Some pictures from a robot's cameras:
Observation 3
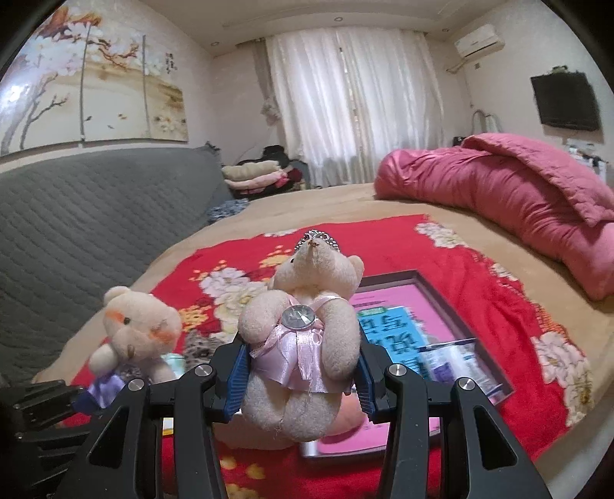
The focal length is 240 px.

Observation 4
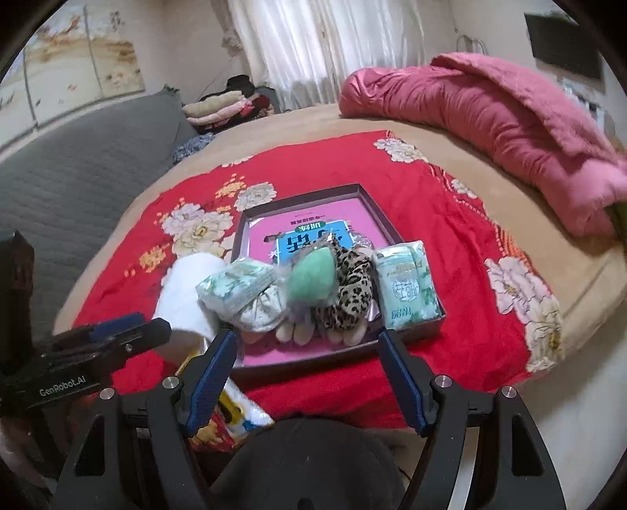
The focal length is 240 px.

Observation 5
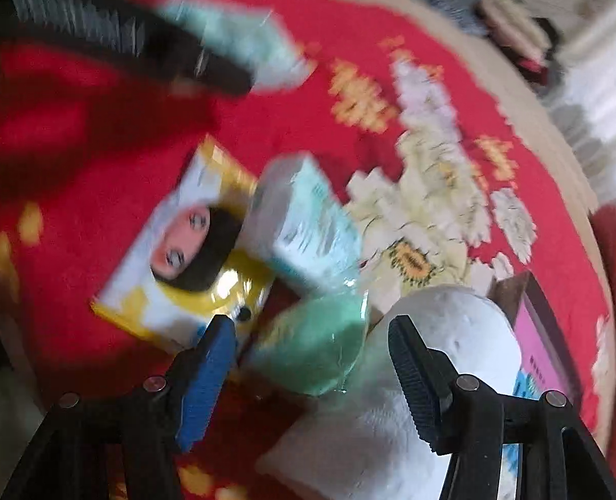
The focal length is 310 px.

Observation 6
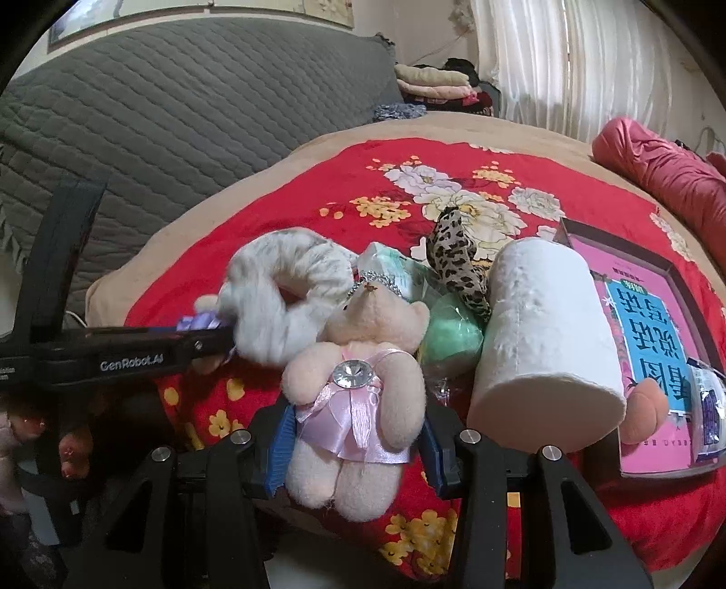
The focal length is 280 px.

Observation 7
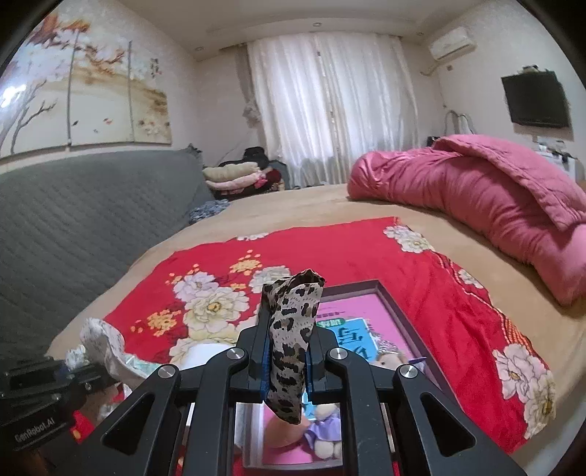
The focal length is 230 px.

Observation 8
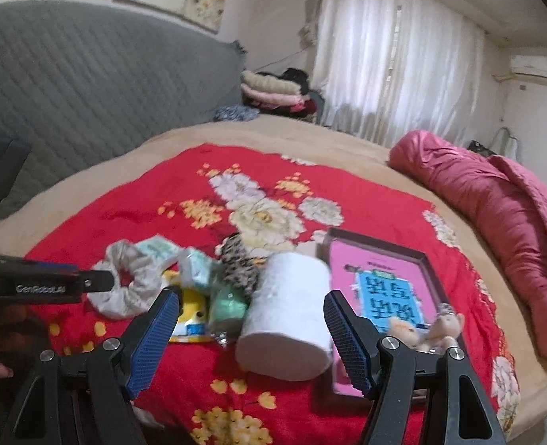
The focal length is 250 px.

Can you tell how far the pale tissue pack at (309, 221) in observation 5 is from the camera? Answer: About 135 millimeters.
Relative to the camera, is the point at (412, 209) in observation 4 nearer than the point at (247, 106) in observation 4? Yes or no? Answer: Yes.
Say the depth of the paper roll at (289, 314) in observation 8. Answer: About 208 millimeters.
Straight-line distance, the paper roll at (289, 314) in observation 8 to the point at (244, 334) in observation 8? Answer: About 44 millimeters.
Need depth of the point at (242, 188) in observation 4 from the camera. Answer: About 599 millimeters.
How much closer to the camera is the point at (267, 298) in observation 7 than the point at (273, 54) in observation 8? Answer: 2294 millimeters.
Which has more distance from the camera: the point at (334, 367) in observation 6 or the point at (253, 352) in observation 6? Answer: The point at (253, 352) in observation 6.
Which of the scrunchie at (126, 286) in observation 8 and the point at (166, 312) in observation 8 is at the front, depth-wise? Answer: The point at (166, 312) in observation 8.
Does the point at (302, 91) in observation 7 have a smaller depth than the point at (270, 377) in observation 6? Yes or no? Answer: No.
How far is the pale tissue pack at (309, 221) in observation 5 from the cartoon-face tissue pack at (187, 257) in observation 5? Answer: About 61 millimeters.
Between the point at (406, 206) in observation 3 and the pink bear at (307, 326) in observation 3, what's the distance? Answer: About 1043 millimeters.
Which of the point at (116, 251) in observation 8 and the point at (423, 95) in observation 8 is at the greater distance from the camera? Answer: The point at (423, 95) in observation 8.
